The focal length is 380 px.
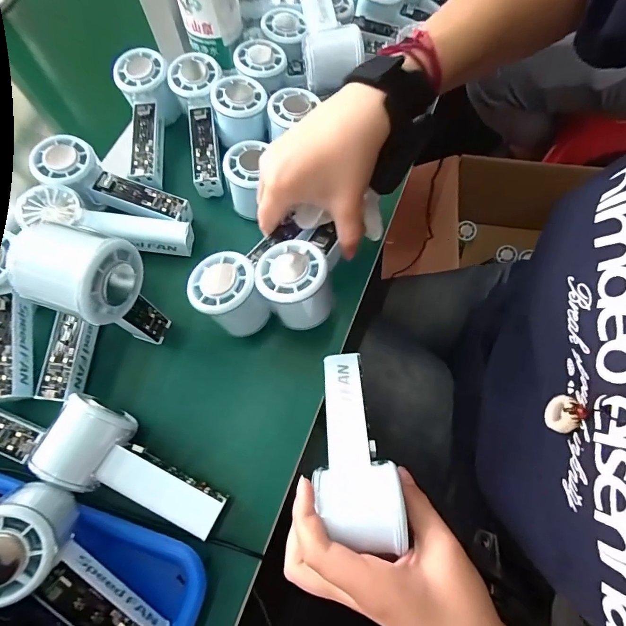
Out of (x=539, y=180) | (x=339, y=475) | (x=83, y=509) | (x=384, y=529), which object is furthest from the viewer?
(x=539, y=180)

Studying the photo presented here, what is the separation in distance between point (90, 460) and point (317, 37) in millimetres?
442

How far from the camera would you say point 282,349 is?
382 millimetres

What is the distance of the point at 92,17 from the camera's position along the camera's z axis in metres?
0.81

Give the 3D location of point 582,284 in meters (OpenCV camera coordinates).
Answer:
(0.165, -0.018, 0.233)

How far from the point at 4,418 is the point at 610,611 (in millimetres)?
425

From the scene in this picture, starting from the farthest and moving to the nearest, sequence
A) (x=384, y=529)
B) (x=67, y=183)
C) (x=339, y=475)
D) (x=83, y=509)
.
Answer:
(x=67, y=183)
(x=83, y=509)
(x=339, y=475)
(x=384, y=529)

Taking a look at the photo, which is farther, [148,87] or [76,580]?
[148,87]

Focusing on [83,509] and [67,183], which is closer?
[83,509]

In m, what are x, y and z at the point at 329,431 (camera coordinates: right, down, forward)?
(0.013, 0.092, 0.295)

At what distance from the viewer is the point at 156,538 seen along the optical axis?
0.29m

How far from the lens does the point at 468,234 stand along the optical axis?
1101 mm

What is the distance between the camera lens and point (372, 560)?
0.23m

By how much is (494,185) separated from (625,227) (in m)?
0.82

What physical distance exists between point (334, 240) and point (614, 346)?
20.5cm

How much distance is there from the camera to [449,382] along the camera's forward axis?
0.43 meters

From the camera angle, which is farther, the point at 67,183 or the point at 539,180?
the point at 539,180

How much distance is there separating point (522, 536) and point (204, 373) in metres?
0.29

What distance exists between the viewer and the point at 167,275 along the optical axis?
0.39 meters

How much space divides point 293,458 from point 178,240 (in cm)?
23.4

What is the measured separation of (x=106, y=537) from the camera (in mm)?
288

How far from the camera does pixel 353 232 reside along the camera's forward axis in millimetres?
312

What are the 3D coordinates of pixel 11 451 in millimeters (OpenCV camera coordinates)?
(-240, 110, 302)
